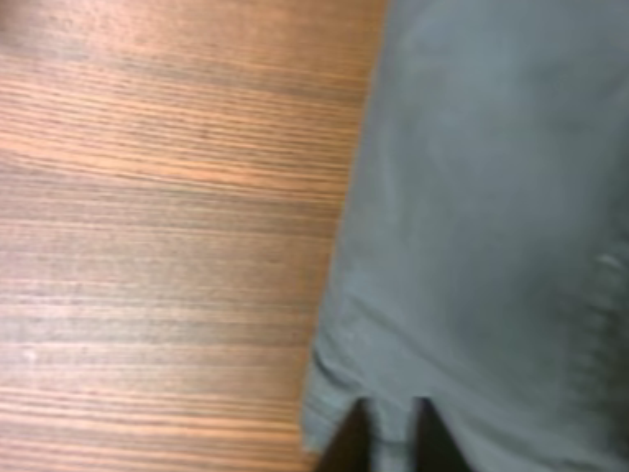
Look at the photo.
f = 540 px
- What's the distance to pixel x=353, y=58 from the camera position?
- 244 mm
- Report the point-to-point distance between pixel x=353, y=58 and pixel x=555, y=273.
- 158 mm
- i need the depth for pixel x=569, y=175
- 261 mm
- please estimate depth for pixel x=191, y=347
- 299 mm
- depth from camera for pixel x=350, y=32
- 240 mm
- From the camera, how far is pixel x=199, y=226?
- 274 mm
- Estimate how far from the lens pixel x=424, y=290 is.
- 284 mm
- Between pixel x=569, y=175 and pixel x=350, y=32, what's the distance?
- 132 mm
